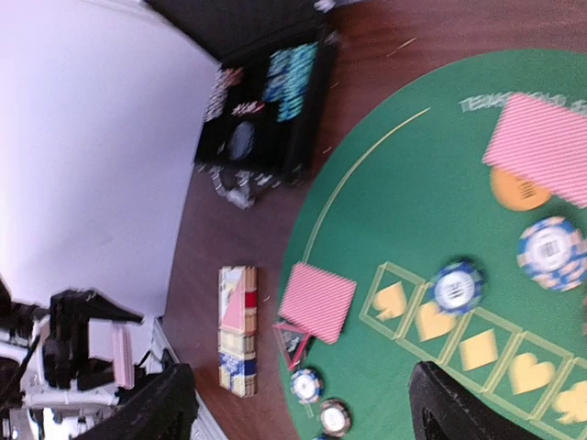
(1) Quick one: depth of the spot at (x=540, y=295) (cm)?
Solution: 16.6 centimetres.
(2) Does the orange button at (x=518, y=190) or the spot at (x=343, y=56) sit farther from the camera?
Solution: The spot at (x=343, y=56).
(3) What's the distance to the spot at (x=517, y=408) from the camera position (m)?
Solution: 0.158 metres.
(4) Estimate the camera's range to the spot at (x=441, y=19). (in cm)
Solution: 24.7 centimetres.
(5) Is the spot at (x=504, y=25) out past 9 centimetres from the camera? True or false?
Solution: True.
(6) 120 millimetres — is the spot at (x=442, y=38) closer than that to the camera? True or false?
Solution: False.
